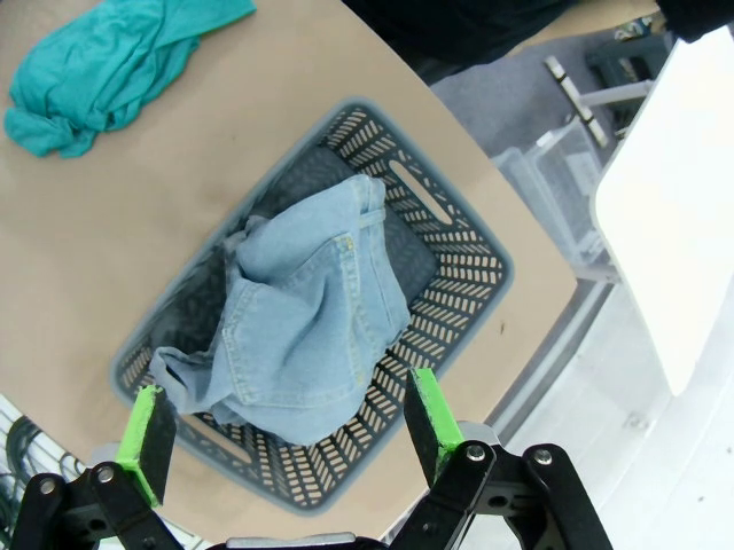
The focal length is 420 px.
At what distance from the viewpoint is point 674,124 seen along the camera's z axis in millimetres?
644

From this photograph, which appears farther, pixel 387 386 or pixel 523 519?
pixel 387 386

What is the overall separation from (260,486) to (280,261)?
7.31 inches

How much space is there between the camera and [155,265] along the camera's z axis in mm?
377

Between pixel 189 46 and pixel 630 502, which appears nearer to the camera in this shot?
pixel 189 46

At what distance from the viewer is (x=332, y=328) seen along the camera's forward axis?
303 mm

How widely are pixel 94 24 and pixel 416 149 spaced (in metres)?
0.35

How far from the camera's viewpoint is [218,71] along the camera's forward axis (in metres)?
0.37

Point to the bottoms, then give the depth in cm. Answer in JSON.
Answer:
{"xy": [311, 332], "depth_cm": 30.7}

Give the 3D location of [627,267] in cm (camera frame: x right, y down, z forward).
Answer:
(44.8, -2.9, 61.6)

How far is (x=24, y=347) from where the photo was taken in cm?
33.3

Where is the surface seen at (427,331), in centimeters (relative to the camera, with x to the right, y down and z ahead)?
(5.9, 4.6, 40.5)

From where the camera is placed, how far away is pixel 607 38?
5.285ft

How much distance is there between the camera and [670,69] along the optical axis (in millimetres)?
634

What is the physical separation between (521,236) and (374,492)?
1.247ft

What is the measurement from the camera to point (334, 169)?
42.2 cm

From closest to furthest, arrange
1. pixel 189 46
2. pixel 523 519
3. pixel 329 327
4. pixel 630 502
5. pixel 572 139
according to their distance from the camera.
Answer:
pixel 523 519
pixel 329 327
pixel 189 46
pixel 630 502
pixel 572 139

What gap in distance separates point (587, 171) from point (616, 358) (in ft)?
2.57
